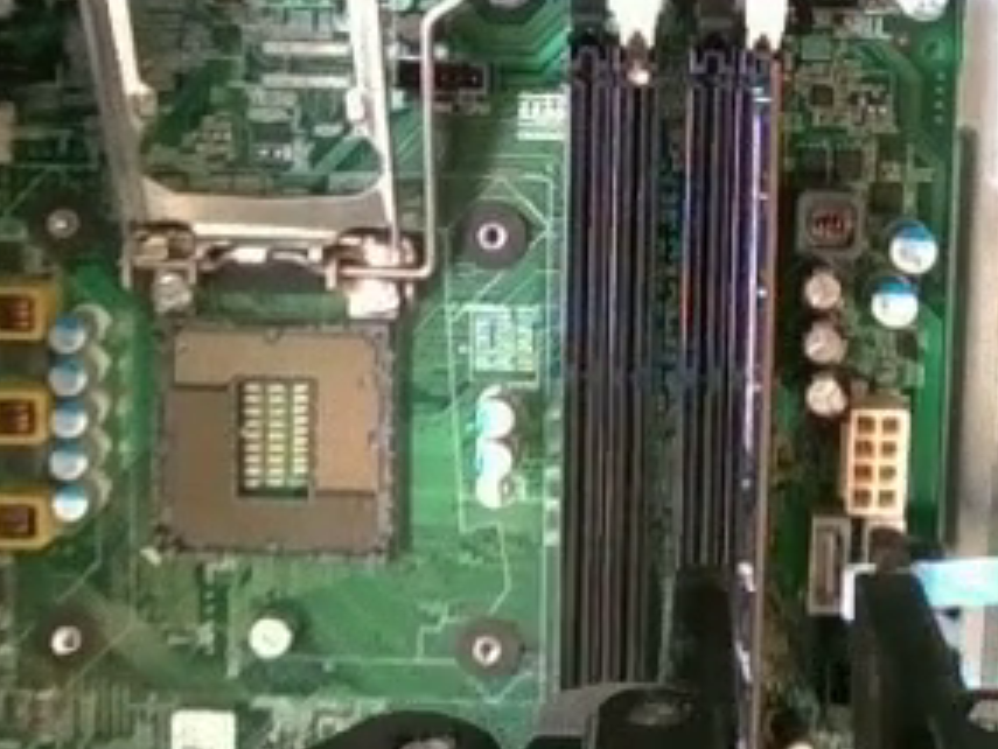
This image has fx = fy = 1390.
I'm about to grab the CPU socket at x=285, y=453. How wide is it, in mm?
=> about 40 millimeters
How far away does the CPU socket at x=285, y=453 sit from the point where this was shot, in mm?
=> about 243 millimeters
